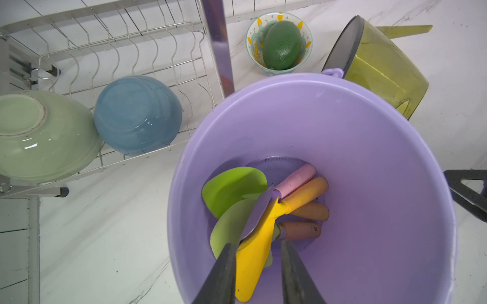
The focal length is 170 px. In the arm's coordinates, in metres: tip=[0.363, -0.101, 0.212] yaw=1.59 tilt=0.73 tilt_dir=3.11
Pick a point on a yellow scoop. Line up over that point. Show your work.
Yellow scoop: pixel (254, 248)
Going straight down, the gripper lands at: (249, 234)
Offset right in the image ≈ 0.004 m
Offset up in the image ≈ -0.011 m
Image right, in the arm's axes = (cos(yaw), sin(yaw)) = (cos(1.59), sin(1.59)) = (-0.019, 1.000)
Image up, in the arm's axes = (-sin(yaw), cos(yaw)) = (-1.000, -0.019)
Move = offset right × image right + offset up × image up = 0.004 × (-0.019, 1.000) + (-0.011) × (-1.000, -0.019) = (0.011, 0.004) m
Goal = tip + move = (0.363, -0.101) + (0.011, 0.004) = (0.374, -0.097) m
Distance to move = √(0.011² + 0.004²) = 0.012 m
Lined up before the move (within 0.02 m)? 0.012 < 0.02, so yes
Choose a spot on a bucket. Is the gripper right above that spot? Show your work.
Bucket: pixel (381, 255)
Going straight down, the gripper lands at: (249, 234)
Offset right in the image ≈ 0.129 m
Offset up in the image ≈ -0.025 m
Image right, in the arm's axes = (cos(yaw), sin(yaw)) = (cos(1.59), sin(1.59)) = (-0.019, 1.000)
Image up, in the arm's axes = (-sin(yaw), cos(yaw)) = (-1.000, -0.019)
Move = offset right × image right + offset up × image up = 0.129 × (-0.019, 1.000) + (-0.025) × (-1.000, -0.019) = (0.023, 0.129) m
Goal = tip + move = (0.363, -0.101) + (0.023, 0.129) = (0.386, 0.028) m
Distance to move = √(0.023² + 0.129²) = 0.131 m
Lined up (within 0.02 m)? 0.131 ≥ 0.02, so no
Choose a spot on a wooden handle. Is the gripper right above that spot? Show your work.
Wooden handle: pixel (313, 211)
Going straight down, the gripper lands at: (249, 234)
Offset right in the image ≈ 0.097 m
Offset up in the image ≈ 0.009 m
Image right, in the arm's axes = (cos(yaw), sin(yaw)) = (cos(1.59), sin(1.59)) = (-0.019, 1.000)
Image up, in the arm's axes = (-sin(yaw), cos(yaw)) = (-1.000, -0.019)
Move = offset right × image right + offset up × image up = 0.097 × (-0.019, 1.000) + 0.009 × (-1.000, -0.019) = (-0.011, 0.097) m
Goal = tip + move = (0.363, -0.101) + (-0.011, 0.097) = (0.352, -0.004) m
Distance to move = √((-0.011)² + 0.097²) = 0.098 m
Lined up (within 0.02 m)? 0.098 ≥ 0.02, so no
